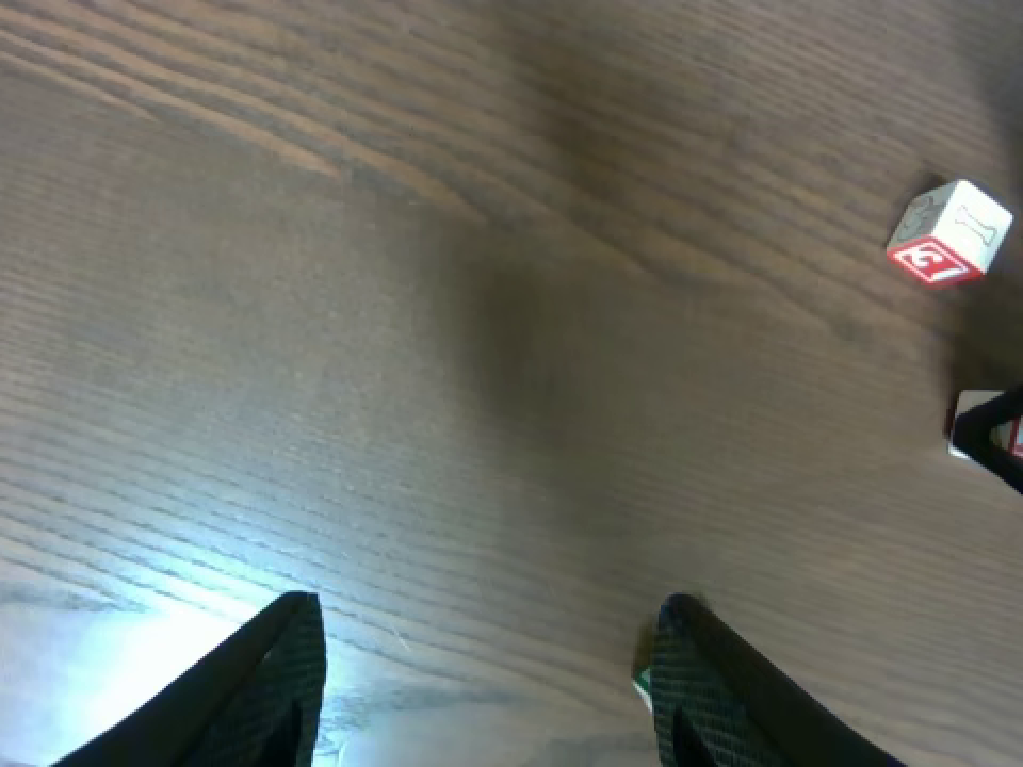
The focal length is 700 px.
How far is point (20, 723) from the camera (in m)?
0.246
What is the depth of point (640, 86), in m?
0.300
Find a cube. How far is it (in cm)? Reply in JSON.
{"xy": [953, 224], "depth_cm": 28.5}
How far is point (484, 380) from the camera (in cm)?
28.1
